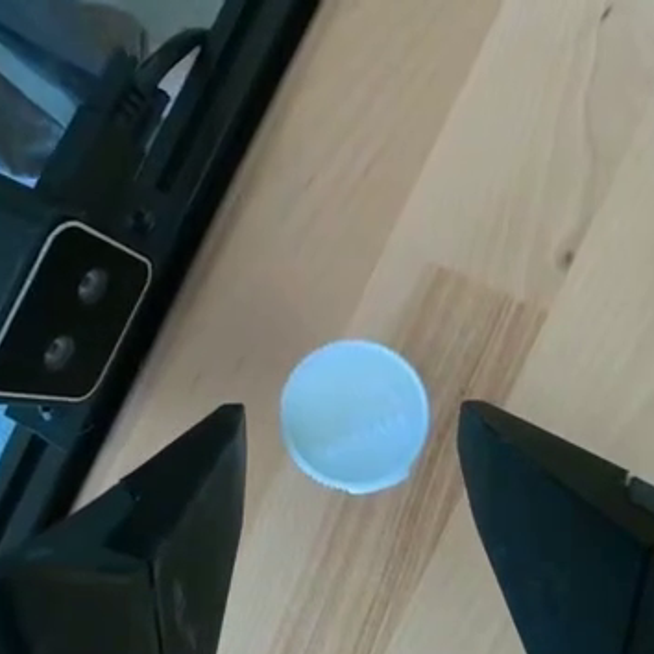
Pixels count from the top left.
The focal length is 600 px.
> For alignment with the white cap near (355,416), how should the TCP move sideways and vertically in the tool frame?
0.001 meters to the left, 0.004 meters up
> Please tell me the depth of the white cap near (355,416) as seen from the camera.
0.106 meters
